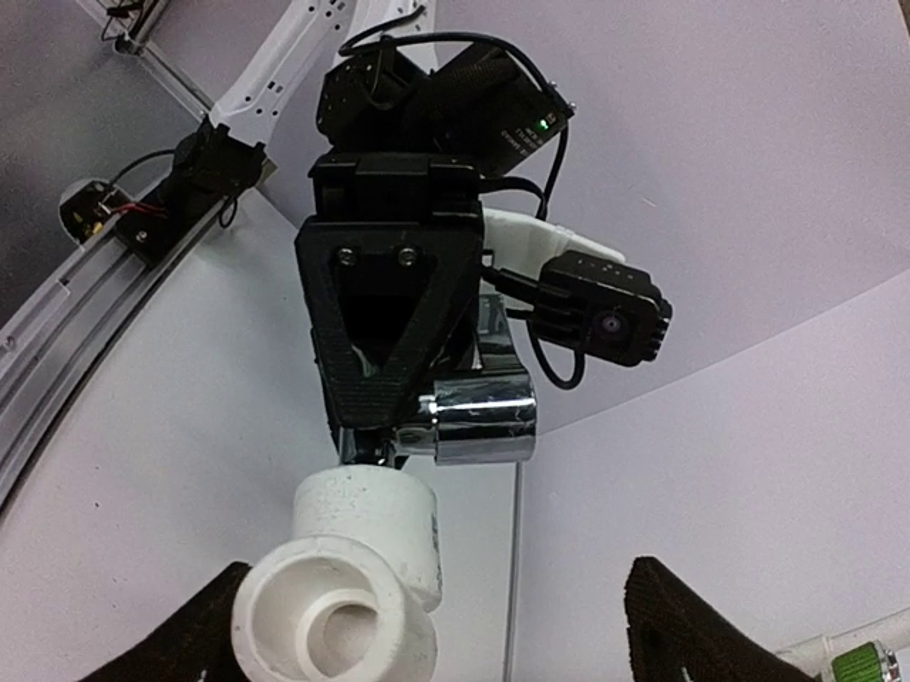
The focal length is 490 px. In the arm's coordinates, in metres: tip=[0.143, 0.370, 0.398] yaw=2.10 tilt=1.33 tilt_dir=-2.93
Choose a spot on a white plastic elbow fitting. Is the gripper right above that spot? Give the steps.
White plastic elbow fitting: at (336, 604)
Going straight down, the gripper lands at: (431, 590)
Gap right in the image ≈ -0.023 m
Gap up in the image ≈ -0.007 m
Image right, in the arm's axes = (cos(yaw), sin(yaw)) = (cos(2.10), sin(2.10)) = (-0.505, 0.863)
Image up, in the arm's axes = (-sin(yaw), cos(yaw)) = (-0.863, -0.505)
Move = gap right × image right + gap up × image up = -0.023 × (-0.505, 0.863) + (-0.007) × (-0.863, -0.505) = (0.018, -0.016) m
Goal = tip + move = (0.143, 0.370) + (0.018, -0.016) = (0.161, 0.354) m
Distance to move = √(0.018² + (-0.016)²) = 0.024 m
Lined up (within 0.02 m)? 0.024 ≥ 0.02, so no
